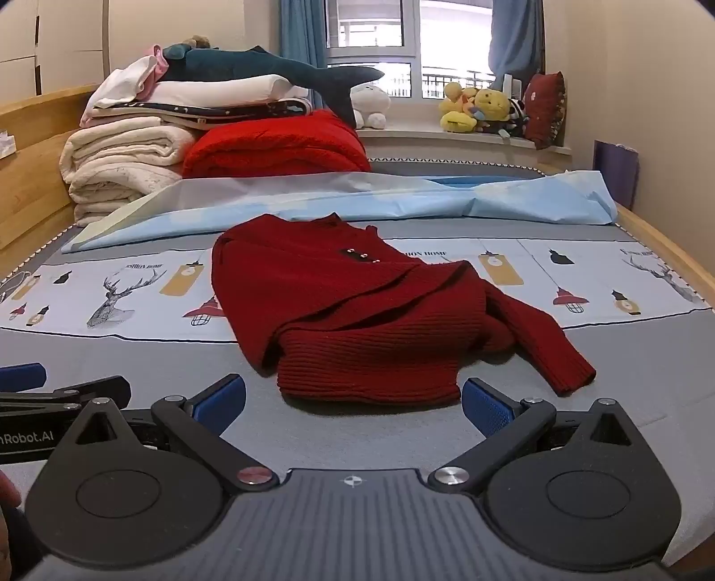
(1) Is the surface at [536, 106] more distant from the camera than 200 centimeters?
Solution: Nope
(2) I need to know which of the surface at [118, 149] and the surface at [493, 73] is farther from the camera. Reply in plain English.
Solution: In terms of distance to the camera, between the surface at [118, 149] and the surface at [493, 73] the larger belongs to the surface at [493, 73].
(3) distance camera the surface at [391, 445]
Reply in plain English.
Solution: From the lens, the surface at [391, 445] is about 30.4 centimeters away.
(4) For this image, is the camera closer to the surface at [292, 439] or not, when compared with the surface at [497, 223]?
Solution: Yep
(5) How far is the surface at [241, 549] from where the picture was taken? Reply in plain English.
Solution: From where the picture was taken, the surface at [241, 549] is about 3.8 centimeters away.
